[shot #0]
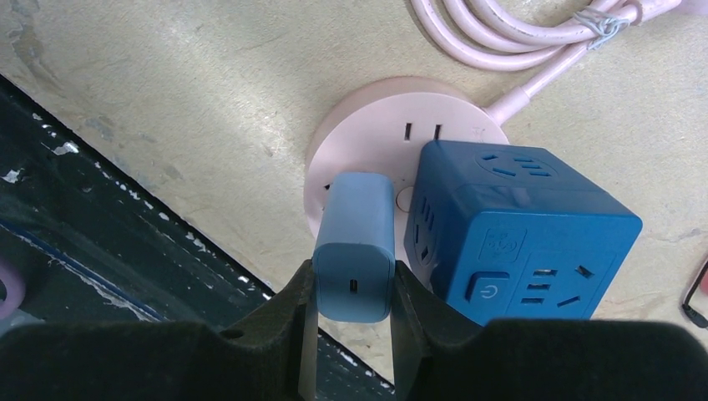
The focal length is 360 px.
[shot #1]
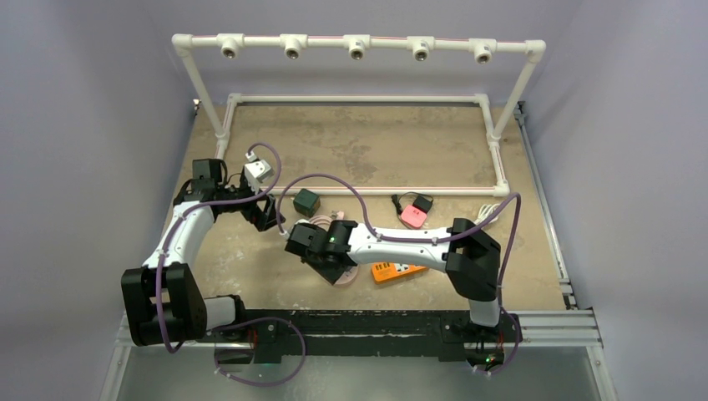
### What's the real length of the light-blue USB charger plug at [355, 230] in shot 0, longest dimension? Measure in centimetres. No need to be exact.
~6 centimeters.

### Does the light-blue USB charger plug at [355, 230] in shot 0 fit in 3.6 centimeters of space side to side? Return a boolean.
True

